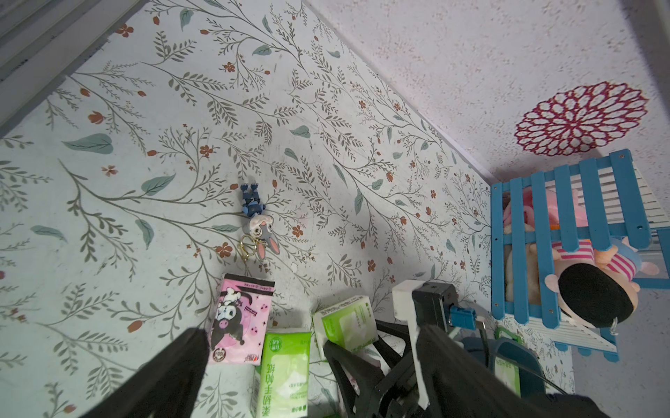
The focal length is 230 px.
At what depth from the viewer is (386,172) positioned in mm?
412

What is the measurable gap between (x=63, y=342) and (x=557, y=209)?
75.8 cm

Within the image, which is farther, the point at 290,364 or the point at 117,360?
the point at 290,364

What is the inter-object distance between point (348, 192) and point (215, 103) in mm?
210

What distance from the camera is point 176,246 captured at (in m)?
0.228

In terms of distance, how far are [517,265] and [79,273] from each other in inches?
26.43

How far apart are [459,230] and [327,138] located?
13.47 inches

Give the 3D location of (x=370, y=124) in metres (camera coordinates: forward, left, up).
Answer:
(0.417, -0.093, 0.138)

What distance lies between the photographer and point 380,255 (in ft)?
1.199

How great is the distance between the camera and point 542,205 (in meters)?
0.487

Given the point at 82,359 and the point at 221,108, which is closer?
the point at 82,359

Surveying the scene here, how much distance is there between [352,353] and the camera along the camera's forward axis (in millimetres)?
270

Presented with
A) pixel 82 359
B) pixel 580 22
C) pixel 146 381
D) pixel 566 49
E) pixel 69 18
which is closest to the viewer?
pixel 146 381

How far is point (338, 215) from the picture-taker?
34.1 centimetres

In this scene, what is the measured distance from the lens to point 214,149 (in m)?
0.271

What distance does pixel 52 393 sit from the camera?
0.170 meters

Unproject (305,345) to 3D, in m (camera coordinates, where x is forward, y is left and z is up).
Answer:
(0.247, 0.014, -0.137)

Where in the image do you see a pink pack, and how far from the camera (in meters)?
(238, 318), 0.225 meters
